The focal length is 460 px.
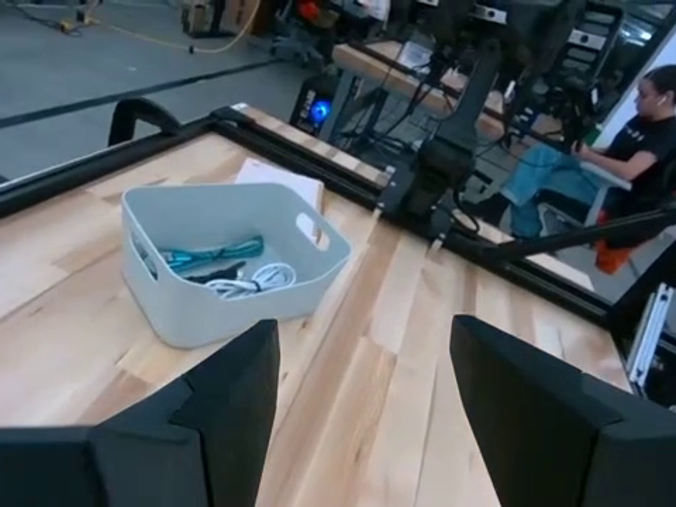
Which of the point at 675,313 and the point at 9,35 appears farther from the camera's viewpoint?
the point at 675,313

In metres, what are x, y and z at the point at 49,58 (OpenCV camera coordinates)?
(-1.760, -1.191, 2.710)

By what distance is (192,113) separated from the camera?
9.221 ft

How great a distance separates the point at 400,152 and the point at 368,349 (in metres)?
2.662

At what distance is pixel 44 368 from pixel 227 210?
0.234m

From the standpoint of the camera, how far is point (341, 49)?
1888 millimetres

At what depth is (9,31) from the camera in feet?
9.083

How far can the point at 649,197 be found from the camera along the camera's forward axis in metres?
2.155

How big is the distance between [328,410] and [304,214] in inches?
8.71

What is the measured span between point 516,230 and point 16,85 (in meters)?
2.794

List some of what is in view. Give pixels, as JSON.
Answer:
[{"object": "white-grey cable", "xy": [258, 282]}, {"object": "teal cable", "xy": [202, 259]}]

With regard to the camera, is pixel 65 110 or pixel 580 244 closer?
pixel 580 244

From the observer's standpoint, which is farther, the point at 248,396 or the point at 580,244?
the point at 580,244

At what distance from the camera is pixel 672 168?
6.921 feet

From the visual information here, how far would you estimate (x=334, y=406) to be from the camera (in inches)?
15.76

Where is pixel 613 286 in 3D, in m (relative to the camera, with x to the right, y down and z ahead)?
(1.809, 0.219, 3.039)

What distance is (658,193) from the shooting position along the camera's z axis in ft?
6.979

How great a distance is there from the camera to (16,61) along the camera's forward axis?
2.514m
